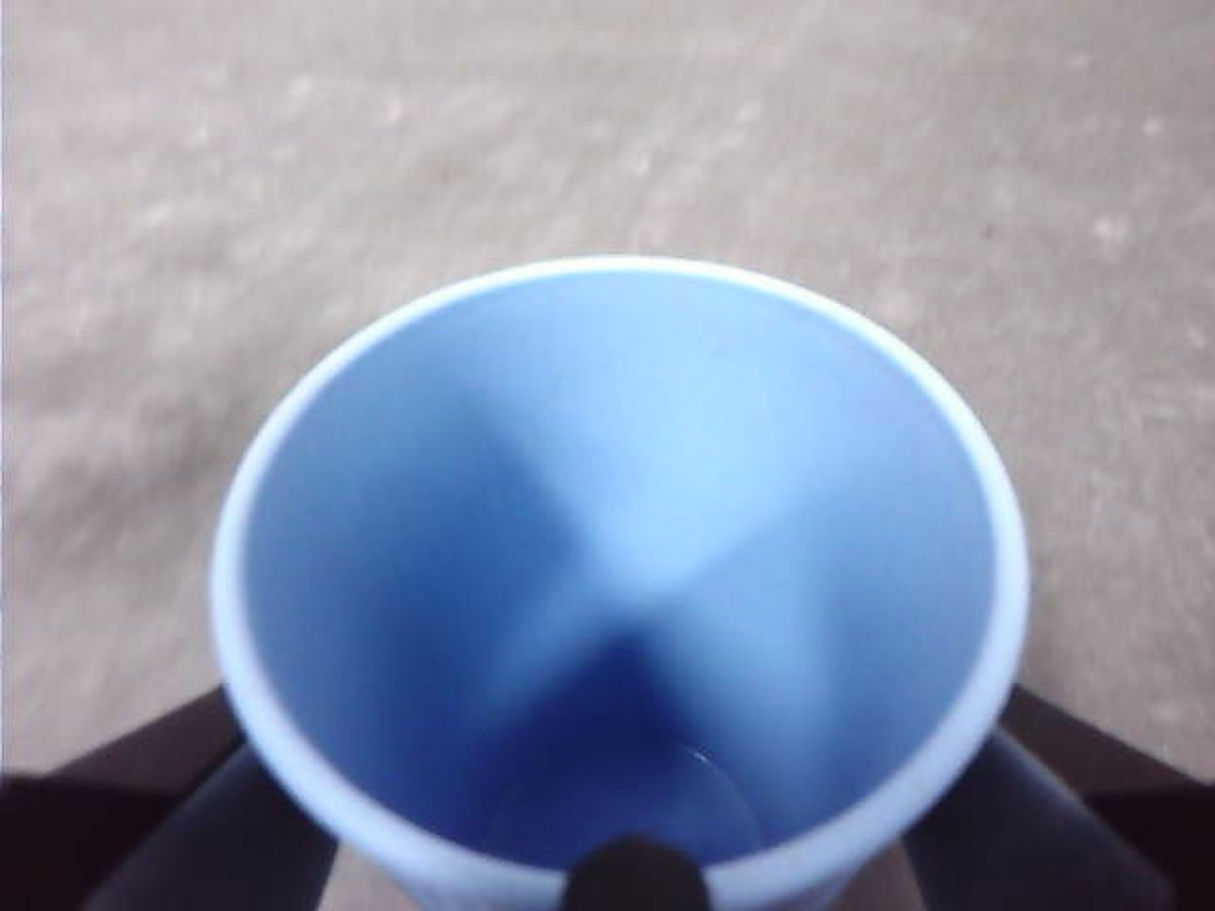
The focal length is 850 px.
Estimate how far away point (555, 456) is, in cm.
12.3
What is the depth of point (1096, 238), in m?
0.292
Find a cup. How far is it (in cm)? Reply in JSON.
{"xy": [617, 572], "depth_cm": 13.8}
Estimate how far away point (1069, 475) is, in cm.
22.1
